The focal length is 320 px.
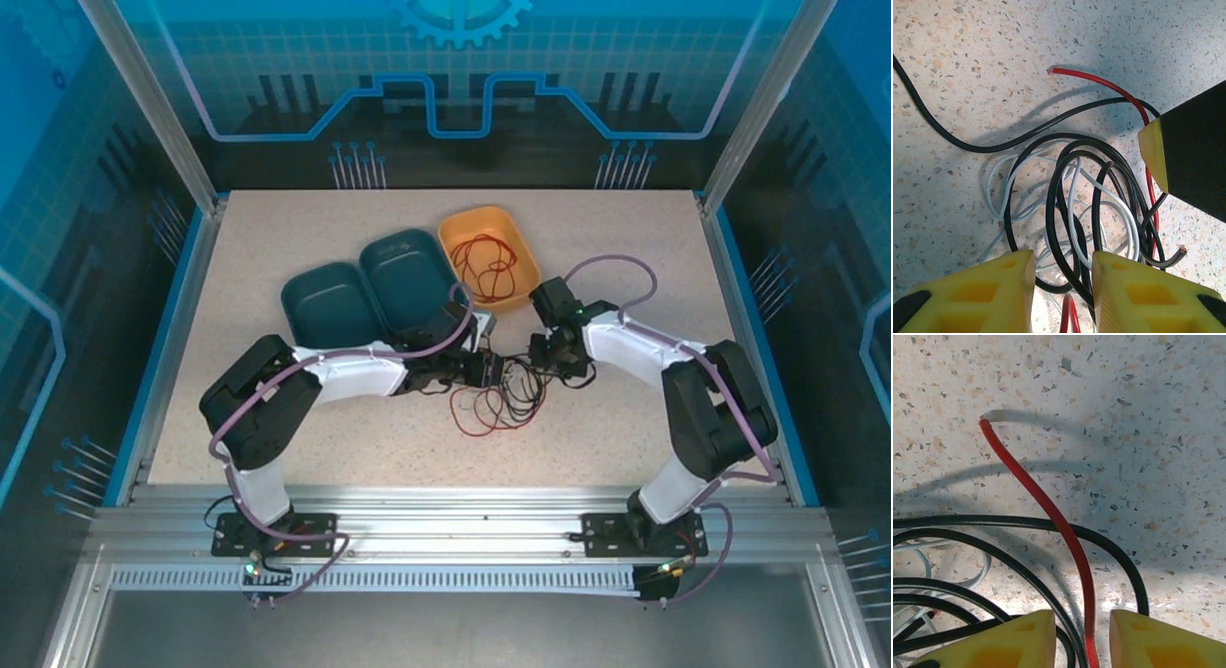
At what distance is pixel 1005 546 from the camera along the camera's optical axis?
0.117 meters

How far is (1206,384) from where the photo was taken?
0.307 ft

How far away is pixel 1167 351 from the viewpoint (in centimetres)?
9.4

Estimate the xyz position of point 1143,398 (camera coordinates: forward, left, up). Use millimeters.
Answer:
(98, -26, 32)

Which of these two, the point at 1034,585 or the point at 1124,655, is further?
the point at 1034,585

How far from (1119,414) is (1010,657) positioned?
7.4 cm

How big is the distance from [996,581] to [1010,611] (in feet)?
0.042

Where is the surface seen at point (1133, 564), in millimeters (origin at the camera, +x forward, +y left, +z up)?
(109, -25, -22)

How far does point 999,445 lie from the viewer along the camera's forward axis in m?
0.108

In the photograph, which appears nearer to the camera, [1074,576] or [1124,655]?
[1124,655]

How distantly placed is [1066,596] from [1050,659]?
0.115ft

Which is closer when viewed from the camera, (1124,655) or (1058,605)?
(1124,655)

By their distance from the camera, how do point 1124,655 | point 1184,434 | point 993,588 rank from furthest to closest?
1. point 993,588
2. point 1184,434
3. point 1124,655

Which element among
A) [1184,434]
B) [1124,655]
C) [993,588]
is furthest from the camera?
[993,588]

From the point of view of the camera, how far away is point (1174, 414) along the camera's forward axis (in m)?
0.097

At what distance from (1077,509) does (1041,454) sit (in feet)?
0.072

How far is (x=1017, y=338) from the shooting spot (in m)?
0.101

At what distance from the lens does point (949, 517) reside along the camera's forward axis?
0.117 metres

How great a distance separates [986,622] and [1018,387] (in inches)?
2.96

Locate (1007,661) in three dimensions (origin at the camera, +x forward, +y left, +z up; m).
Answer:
(0.071, 0.011, -0.035)

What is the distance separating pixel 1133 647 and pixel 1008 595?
0.213 ft

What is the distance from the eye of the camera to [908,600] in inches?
3.95

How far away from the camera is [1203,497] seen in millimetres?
101
